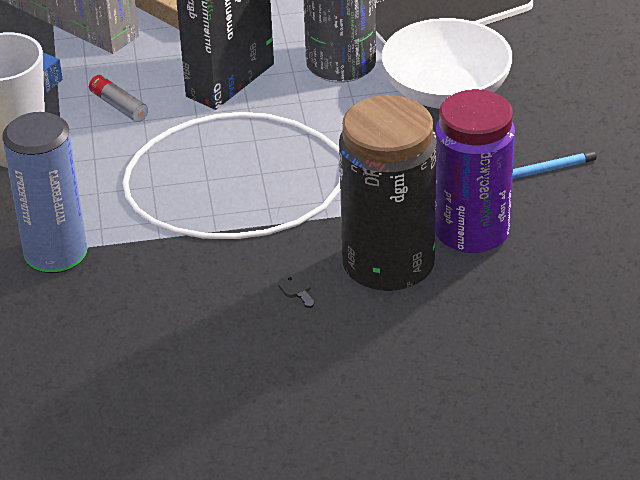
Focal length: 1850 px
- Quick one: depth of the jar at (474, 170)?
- 1.47m
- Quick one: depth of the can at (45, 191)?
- 1.47m
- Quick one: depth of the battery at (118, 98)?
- 1.68m
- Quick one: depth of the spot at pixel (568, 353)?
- 1.44m
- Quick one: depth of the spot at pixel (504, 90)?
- 1.70m
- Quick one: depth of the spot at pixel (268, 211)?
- 1.58m
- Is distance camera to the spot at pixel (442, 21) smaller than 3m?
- yes
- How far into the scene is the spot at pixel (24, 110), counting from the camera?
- 1.59m
